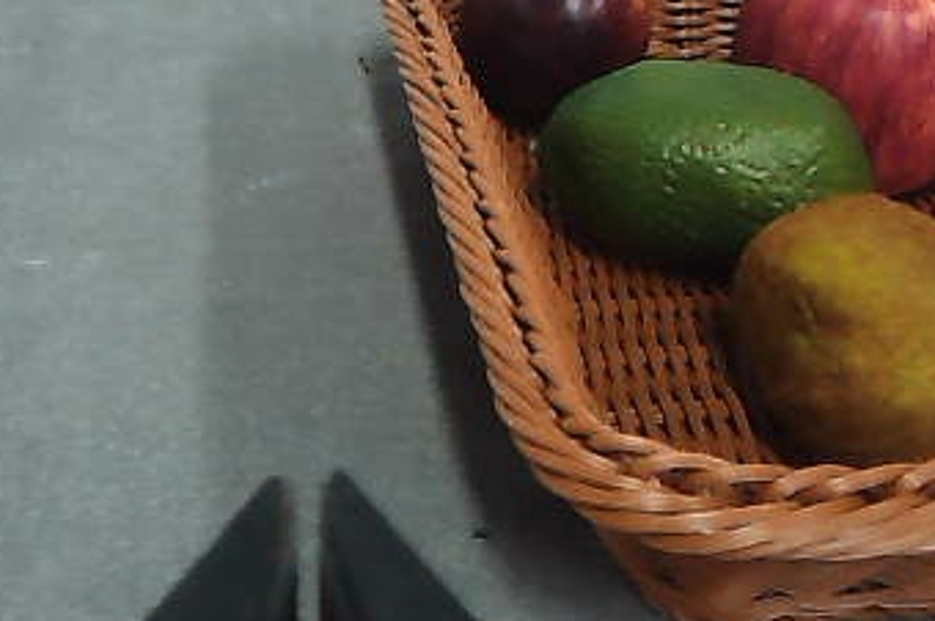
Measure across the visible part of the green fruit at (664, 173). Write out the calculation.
Physical size ≈ 7.2 cm
Endpoints: (571, 227), (817, 85)
Apparent size = sqrt((817 - 571)^2 + (227 - 85)^2) = 284 px
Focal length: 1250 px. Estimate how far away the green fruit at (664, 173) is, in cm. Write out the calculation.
Depth = focal length * physical size / apparent size = 1250 * 7.2 / 284 = 31.7 cm
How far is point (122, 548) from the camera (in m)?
0.276
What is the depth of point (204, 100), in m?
0.455
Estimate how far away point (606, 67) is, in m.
0.383
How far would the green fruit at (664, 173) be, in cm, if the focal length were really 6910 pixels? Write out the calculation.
Depth = focal length * physical size / apparent size = 6910 * 7.2 / 284 = 175.2 cm
